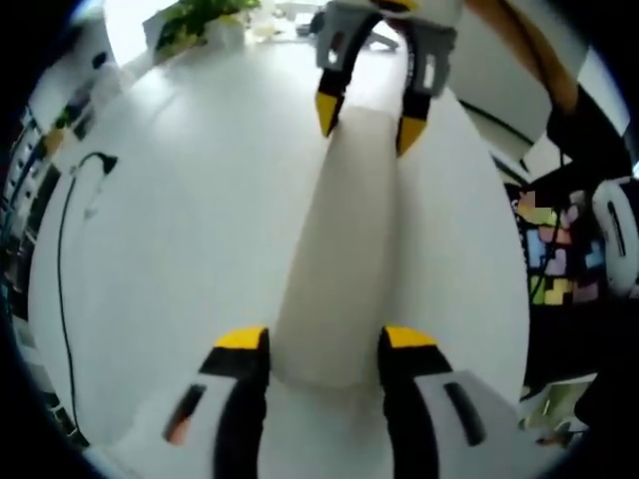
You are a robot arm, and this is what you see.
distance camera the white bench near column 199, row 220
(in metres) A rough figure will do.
0.16 metres

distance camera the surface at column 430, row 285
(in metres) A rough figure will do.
0.14 metres

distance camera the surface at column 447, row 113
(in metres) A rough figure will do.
0.25 metres

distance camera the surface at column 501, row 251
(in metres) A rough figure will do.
0.16 metres

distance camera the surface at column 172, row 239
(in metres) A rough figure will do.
0.15 metres

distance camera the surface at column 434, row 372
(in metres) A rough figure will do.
0.06 metres

